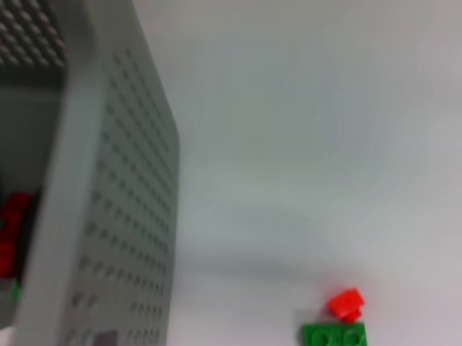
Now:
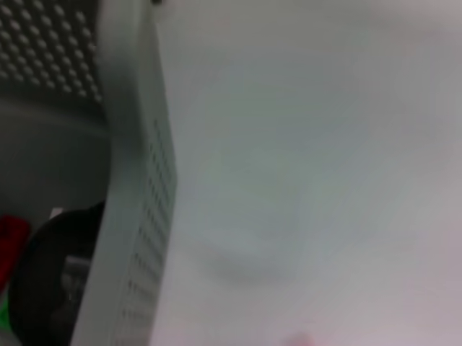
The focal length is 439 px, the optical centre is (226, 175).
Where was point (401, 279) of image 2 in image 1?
[424, 209]
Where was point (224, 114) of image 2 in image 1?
[222, 69]
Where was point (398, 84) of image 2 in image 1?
[399, 12]
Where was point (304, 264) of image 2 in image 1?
[320, 206]
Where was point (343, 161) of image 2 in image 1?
[349, 98]
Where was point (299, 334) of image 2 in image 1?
[322, 276]
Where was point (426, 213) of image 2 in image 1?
[445, 138]
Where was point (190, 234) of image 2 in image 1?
[200, 191]
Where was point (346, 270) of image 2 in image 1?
[364, 207]
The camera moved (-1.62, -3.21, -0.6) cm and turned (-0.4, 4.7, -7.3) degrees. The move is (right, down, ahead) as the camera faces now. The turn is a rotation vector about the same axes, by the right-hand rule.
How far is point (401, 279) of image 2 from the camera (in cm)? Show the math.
Match in image 1: (424, 209)
Lens distortion: small
With the camera's turn undone = (424, 209) rotated by (0.4, -4.7, 7.3) degrees = (377, 227)
Disparity in y = 227 - 279 = -52 px
Pixels from centre = 227 - 175 = 52 px
Depth = (focal length * move down - pixels from centre * move ahead) / disparity = (439 * (-3.21) - 52 * (-0.6)) / (-52) = (-1409.19 - (-31.2)) / (-52) = -1377.99 / (-52) = 26.5 cm
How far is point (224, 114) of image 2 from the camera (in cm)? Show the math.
Match in image 1: (222, 69)
Lens distortion: small
With the camera's turn undone = (222, 69) rotated by (0.4, -4.7, 7.3) degrees = (200, 64)
Disparity in y = 64 - 114 = -50 px
Pixels from centre = 64 - 175 = -111 px
Depth = (focal length * move down - pixels from centre * move ahead) / disparity = (439 * (-3.21) - (-111) * (-0.6)) / (-50) = (-1409.19 - 66.6) / (-50) = -1475.79 / (-50) = 29.5 cm
